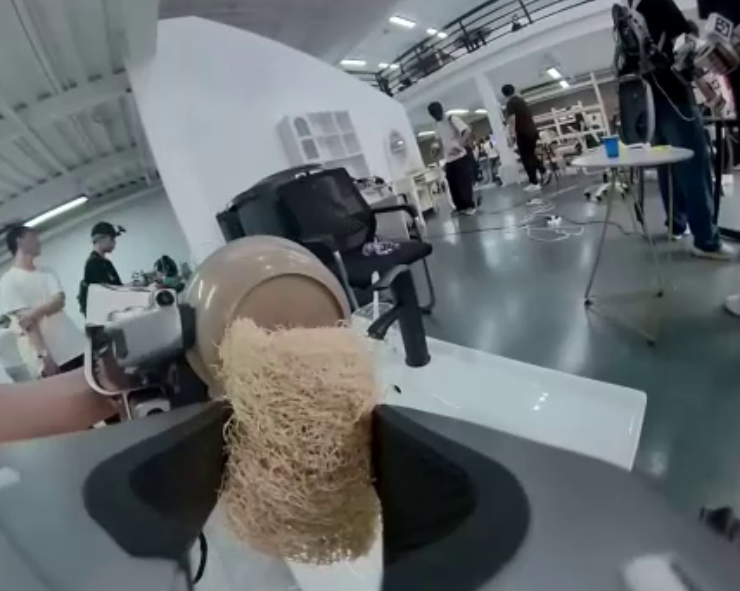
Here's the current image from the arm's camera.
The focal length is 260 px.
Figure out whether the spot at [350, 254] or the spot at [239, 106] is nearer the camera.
I'd say the spot at [350, 254].
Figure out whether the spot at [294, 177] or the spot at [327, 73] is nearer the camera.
I'd say the spot at [294, 177].
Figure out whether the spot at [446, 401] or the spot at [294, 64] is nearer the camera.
I'd say the spot at [446, 401].
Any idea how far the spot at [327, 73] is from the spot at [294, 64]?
I'd say 53 cm.
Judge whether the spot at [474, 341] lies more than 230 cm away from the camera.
No
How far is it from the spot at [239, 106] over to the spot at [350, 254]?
Just about 243 cm.
